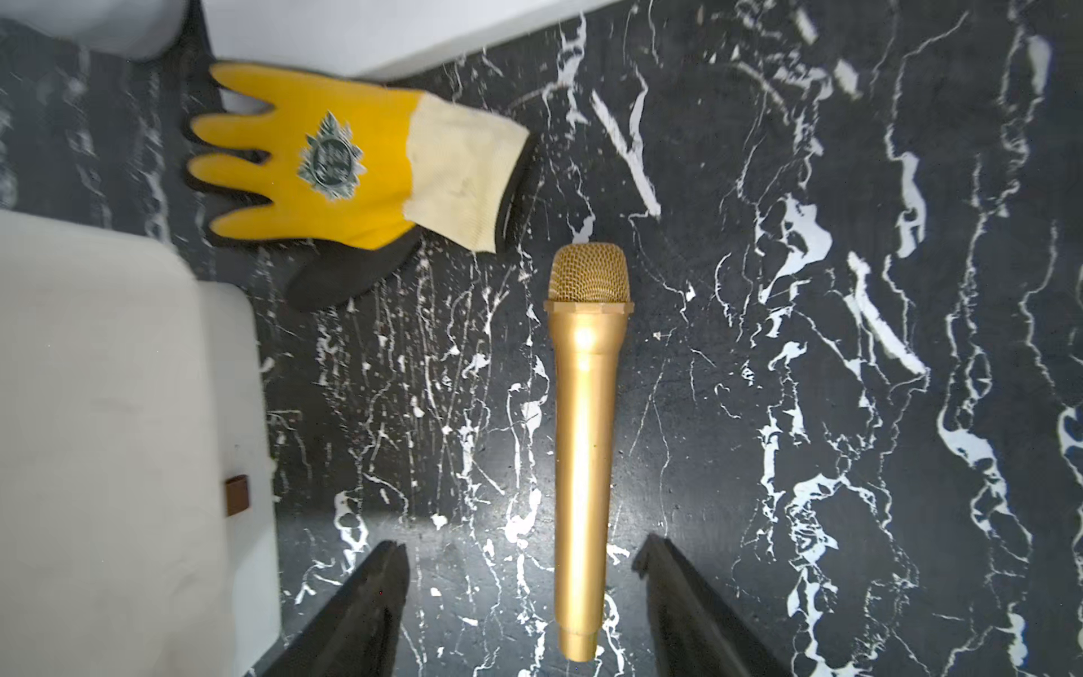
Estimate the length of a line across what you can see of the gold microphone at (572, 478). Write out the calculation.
Physical size ~ 21.4 cm
Edges: (558, 624), (595, 243)
Size in the image = sqrt((595 - 558)**2 + (624 - 243)**2) = 383 px
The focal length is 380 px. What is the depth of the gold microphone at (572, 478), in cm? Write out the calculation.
Distance = focal length * physical size / size in the image = 380 * 21.4 / 383 = 21.2 cm
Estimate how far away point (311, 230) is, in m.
0.240
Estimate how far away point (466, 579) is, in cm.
26.8
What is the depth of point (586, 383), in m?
0.207
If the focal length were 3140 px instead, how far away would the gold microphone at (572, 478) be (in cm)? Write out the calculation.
Distance = focal length * physical size / size in the image = 3140 * 21.4 / 383 = 175.4 cm
